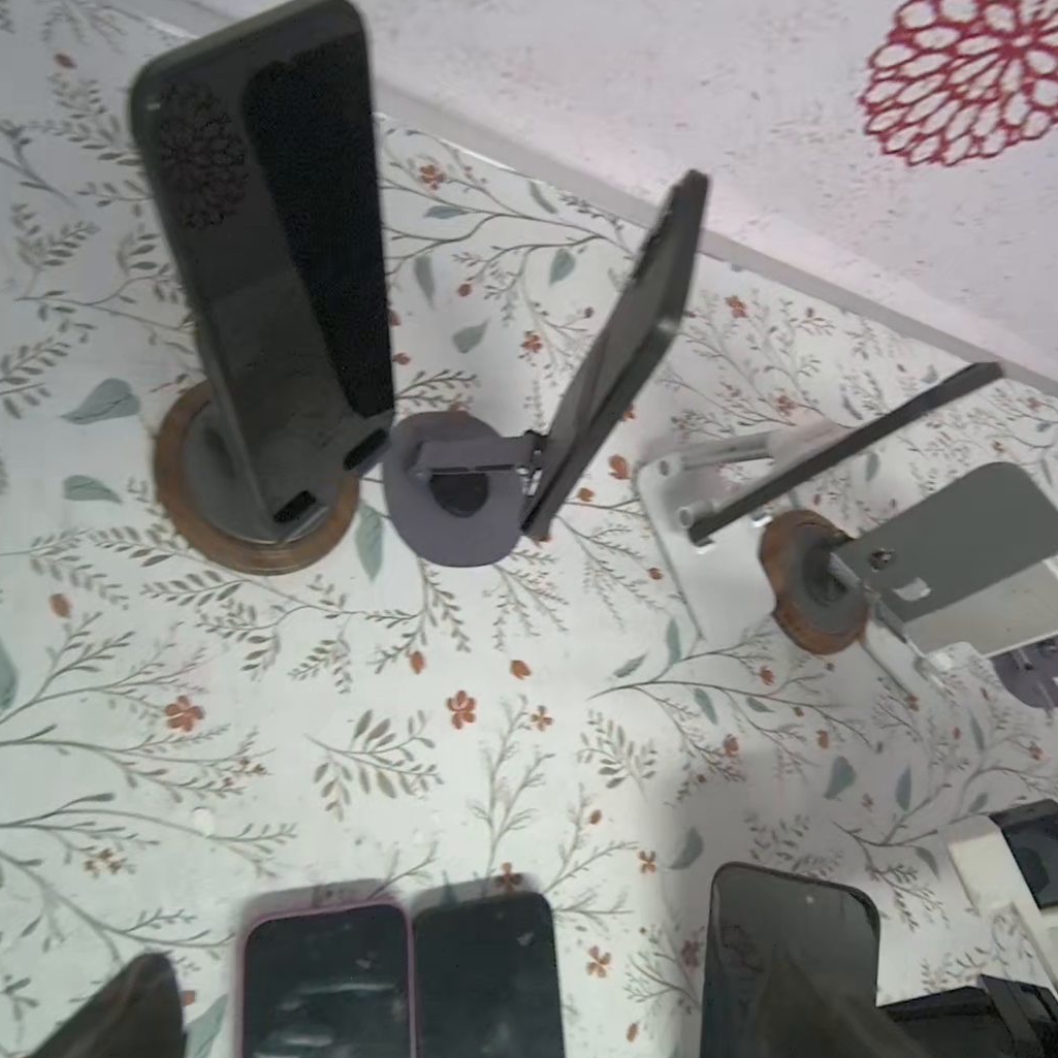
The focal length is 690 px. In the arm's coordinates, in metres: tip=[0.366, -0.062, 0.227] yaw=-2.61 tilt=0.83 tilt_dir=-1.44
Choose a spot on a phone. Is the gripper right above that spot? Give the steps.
Phone: at (324, 1025)
Where the gripper would land: (267, 871)
Offset right in the image ≈ 0.025 m
Offset up in the image ≈ -0.054 m
Image right, in the arm's axes = (cos(yaw), sin(yaw)) = (cos(-2.61), sin(-2.61)) = (-0.862, -0.507)
Image up, in the arm's axes = (-sin(yaw), cos(yaw)) = (0.507, -0.862)
Move = offset right * image right + offset up * image up = 0.025 * (-0.862, -0.507) + (-0.054) * (0.507, -0.862) = (-0.049, 0.034) m
Goal = tip + move = (0.366, -0.062) + (-0.049, 0.034) = (0.317, -0.028) m
Length of the move = sqrt((-0.049)^2 + 0.034^2) = 0.060 m
Lined up (within 0.02 m)? 0.060 >= 0.02, so no
